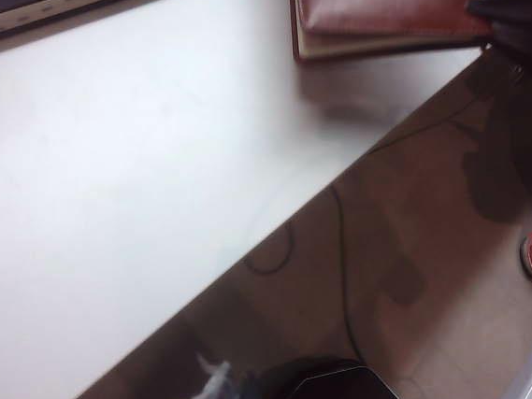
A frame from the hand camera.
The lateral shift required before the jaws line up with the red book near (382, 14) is 0.085 m right.
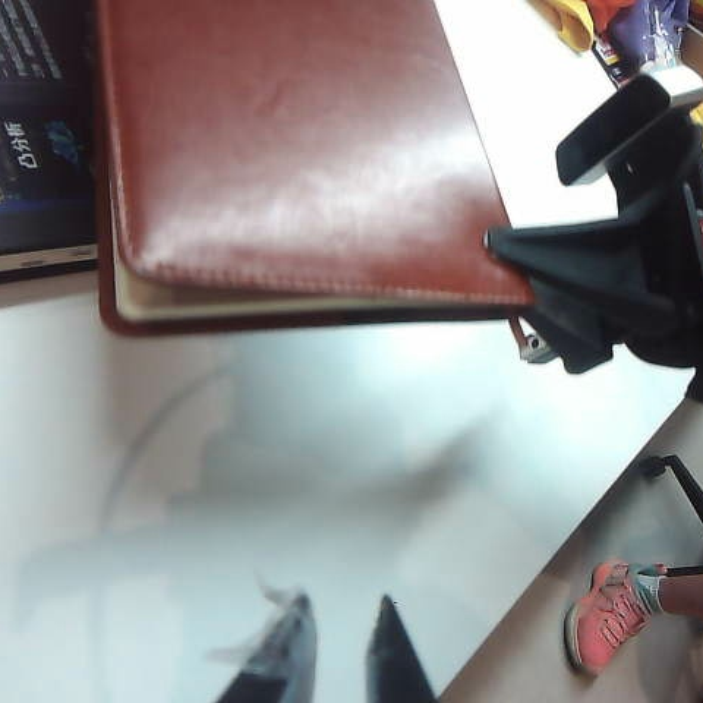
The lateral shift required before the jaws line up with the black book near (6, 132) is 0.142 m left.
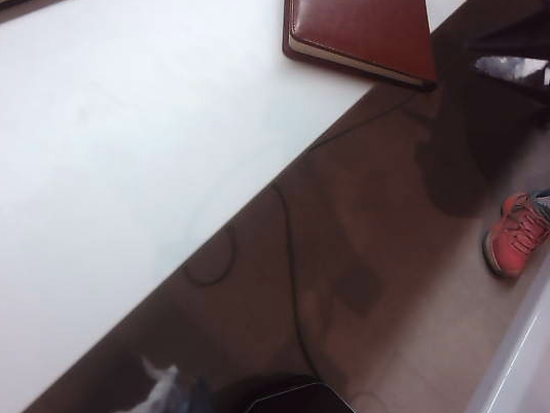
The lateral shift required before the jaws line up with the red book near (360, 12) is 0.126 m right.
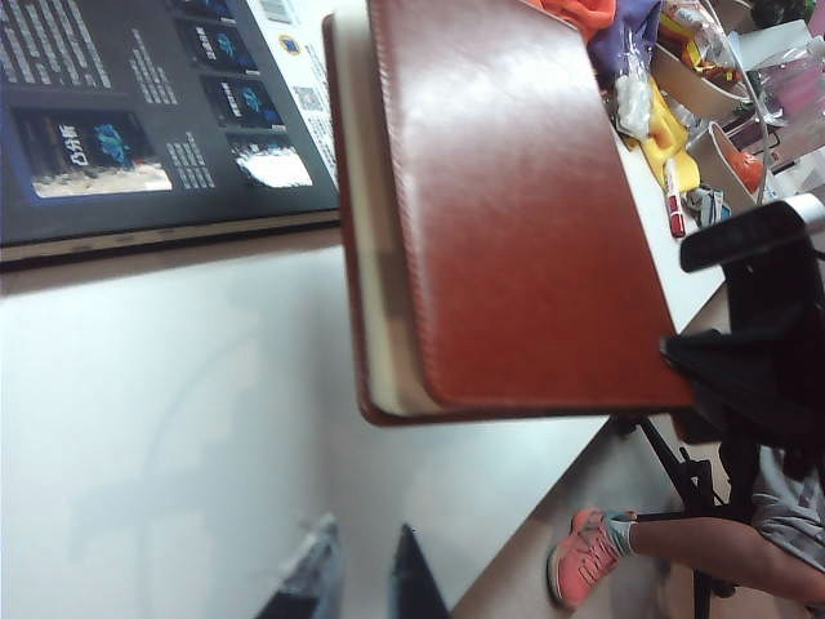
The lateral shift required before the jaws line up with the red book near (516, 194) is 0.045 m right.
